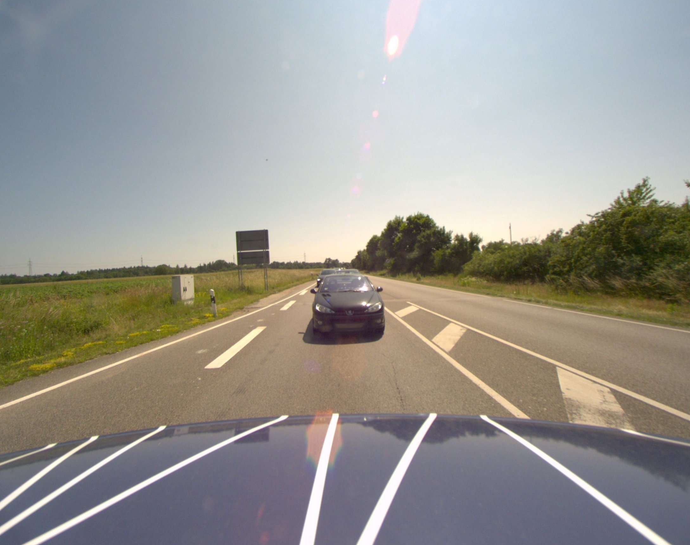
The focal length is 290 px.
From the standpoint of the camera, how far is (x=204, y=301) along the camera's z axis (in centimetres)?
1337

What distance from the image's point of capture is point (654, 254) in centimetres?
1262

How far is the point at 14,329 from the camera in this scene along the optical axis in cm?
687

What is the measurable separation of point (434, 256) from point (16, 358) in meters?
36.0

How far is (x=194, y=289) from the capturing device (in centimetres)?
1599

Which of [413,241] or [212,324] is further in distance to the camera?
[413,241]

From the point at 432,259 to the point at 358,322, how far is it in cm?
3295

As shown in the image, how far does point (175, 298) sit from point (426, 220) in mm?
41030

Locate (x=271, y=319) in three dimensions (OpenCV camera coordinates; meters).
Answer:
(-2.50, 1.59, 9.71)

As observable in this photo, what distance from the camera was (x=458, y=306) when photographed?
1153 centimetres

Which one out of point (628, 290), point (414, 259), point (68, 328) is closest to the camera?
point (68, 328)

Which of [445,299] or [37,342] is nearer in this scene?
[37,342]

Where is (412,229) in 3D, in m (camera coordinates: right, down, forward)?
(11.04, -7.04, 47.59)

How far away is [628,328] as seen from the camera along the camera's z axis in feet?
23.8

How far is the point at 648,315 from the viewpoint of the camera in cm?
932

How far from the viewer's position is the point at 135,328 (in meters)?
8.62

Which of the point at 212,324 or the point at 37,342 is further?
the point at 212,324

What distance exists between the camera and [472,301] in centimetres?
1287

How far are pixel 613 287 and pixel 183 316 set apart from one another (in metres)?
18.2

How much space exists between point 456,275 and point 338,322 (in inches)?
1031

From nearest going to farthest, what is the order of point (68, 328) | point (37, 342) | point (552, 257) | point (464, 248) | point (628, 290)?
point (37, 342), point (68, 328), point (628, 290), point (552, 257), point (464, 248)

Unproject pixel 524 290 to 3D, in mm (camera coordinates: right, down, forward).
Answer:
(10529, 1020, 17326)

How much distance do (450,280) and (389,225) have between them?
28826mm
